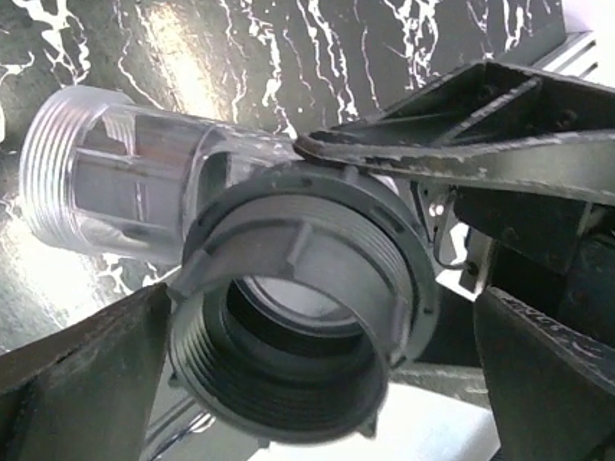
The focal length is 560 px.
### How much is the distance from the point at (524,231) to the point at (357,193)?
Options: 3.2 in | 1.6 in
3.2 in

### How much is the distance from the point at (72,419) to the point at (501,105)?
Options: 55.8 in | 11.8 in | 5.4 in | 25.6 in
5.4 in

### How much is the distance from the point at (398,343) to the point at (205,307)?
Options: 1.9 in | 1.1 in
1.9 in

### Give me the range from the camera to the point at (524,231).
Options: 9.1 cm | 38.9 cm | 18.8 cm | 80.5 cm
18.8 cm

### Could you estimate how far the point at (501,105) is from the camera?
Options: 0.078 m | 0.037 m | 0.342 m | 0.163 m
0.163 m

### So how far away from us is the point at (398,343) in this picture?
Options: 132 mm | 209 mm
132 mm

